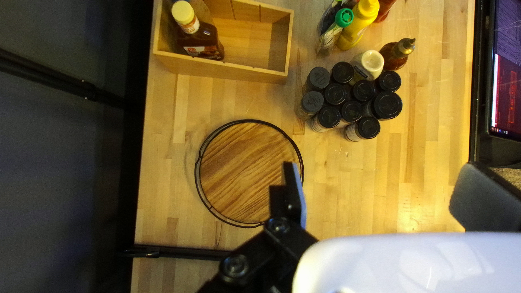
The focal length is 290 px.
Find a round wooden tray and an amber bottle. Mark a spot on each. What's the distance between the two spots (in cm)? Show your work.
Round wooden tray: pixel (247, 149), depth ≈ 64.8 cm
Amber bottle: pixel (395, 51), depth ≈ 53.6 cm
Difference in the image plane ≈ 33.8 cm
Depth difference = 64.8 − 53.6 = 11.2 cm
Distance = √(difference in the image plane² + depth difference²) = √(33.8² + 11.2²) = 35.6 cm
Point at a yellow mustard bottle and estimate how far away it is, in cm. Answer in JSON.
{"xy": [361, 12], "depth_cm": 53.8}
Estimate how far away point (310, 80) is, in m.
0.56
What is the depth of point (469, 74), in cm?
66.7
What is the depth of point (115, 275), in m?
0.85
